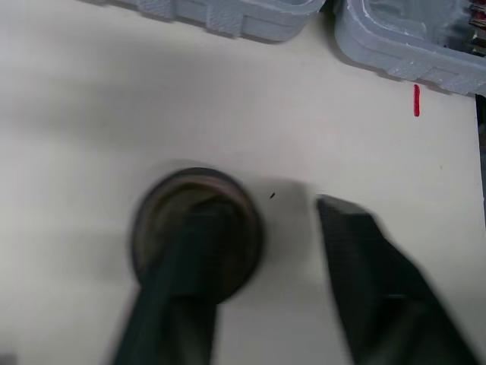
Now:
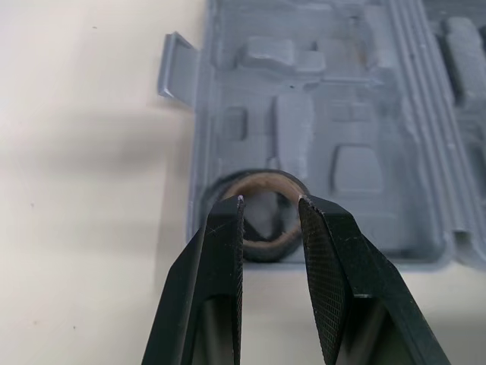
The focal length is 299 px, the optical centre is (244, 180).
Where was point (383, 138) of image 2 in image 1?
out of view
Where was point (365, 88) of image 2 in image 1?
out of view
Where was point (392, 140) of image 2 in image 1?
out of view
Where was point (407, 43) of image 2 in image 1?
out of view
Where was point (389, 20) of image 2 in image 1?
out of view
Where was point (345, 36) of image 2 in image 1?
out of view
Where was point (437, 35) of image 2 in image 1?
out of view
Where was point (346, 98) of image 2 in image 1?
out of view
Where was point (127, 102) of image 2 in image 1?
out of view
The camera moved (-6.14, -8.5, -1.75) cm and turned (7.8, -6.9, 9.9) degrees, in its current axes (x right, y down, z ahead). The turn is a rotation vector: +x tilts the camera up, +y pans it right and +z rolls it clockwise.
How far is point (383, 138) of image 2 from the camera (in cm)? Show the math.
In image 1: out of view, so can't triangulate
Estimated depth ≈ 16.6 cm
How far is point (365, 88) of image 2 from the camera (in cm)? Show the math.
In image 1: out of view, so can't triangulate
Estimated depth ≈ 18.0 cm
